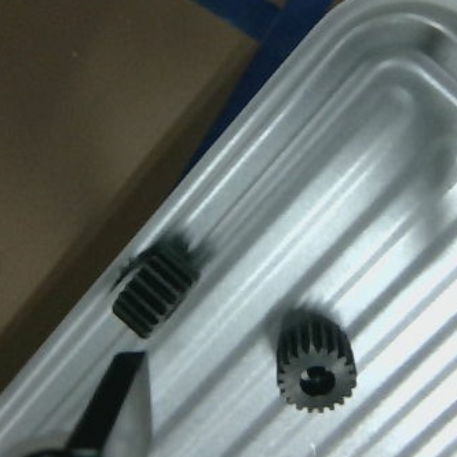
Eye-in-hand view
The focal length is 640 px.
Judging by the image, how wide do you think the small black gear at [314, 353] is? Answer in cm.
2.0 cm
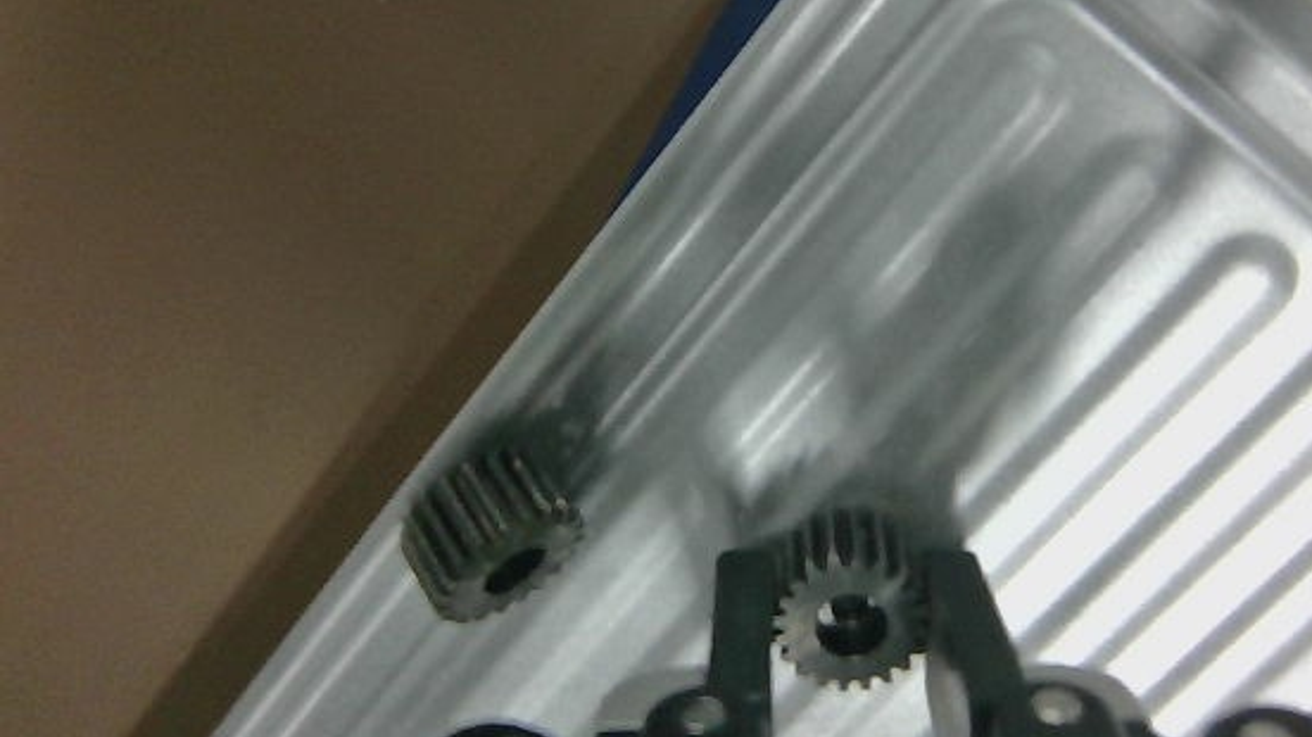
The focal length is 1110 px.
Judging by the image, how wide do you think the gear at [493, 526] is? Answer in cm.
2.1 cm
